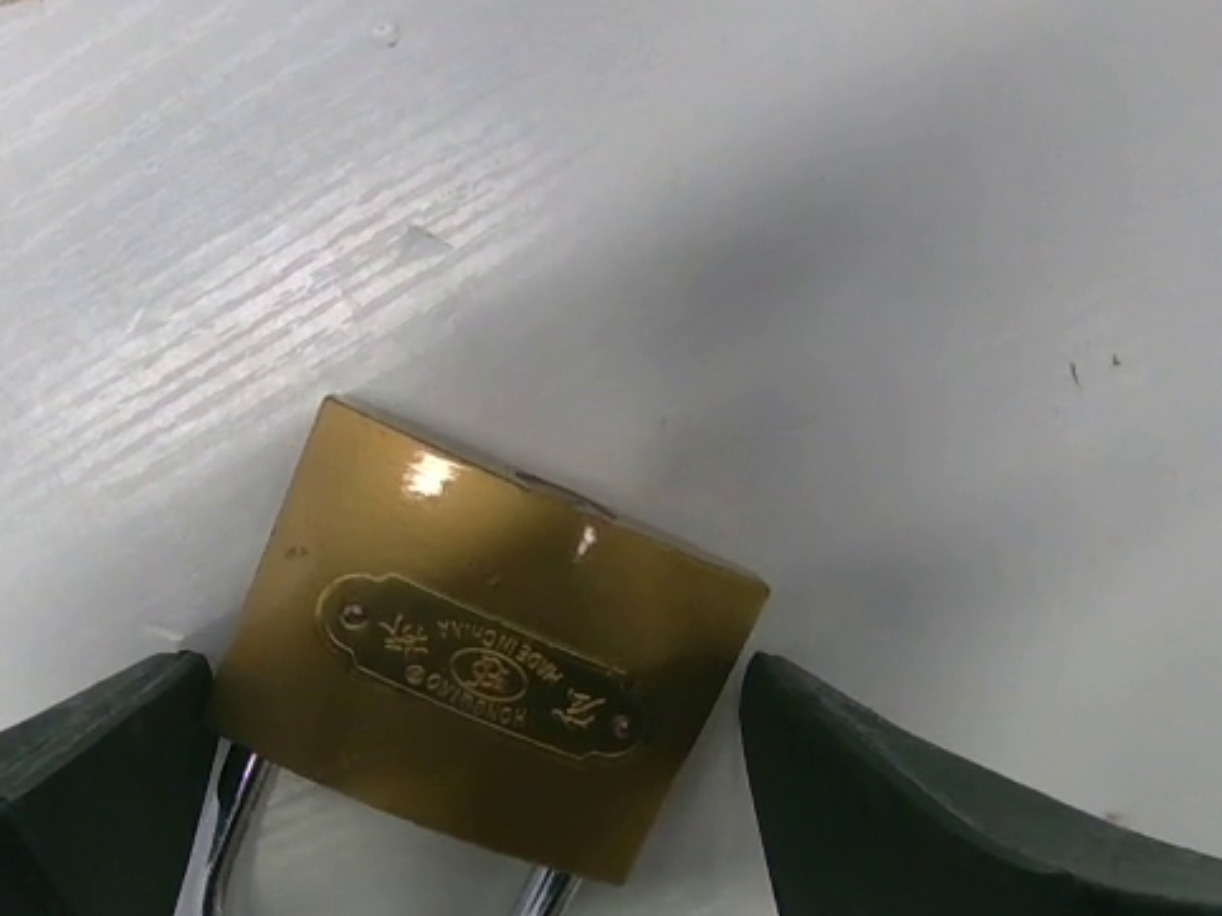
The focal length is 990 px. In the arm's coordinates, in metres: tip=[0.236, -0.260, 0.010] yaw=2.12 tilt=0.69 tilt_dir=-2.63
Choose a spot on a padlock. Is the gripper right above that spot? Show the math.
Padlock: at (476, 651)
Going straight down, the gripper lands at: (476, 666)
Error right in the image ≈ 0.001 m
Error up in the image ≈ 0.007 m
Image right, in the arm's axes = (cos(yaw), sin(yaw)) = (cos(2.12), sin(2.12)) = (-0.522, 0.853)
Image up, in the arm's axes = (-sin(yaw), cos(yaw)) = (-0.853, -0.522)
Move = error right · image right + error up · image up = 0.001 · (-0.522, 0.853) + 0.007 · (-0.853, -0.522) = (-0.006, -0.003) m
Target = tip + move = (0.236, -0.260) + (-0.006, -0.003) = (0.230, -0.263) m
Distance to move = √((-0.006)² + (-0.003)²) = 0.007 m
Lined up (within 0.02 m)? 0.007 < 0.02, so yes
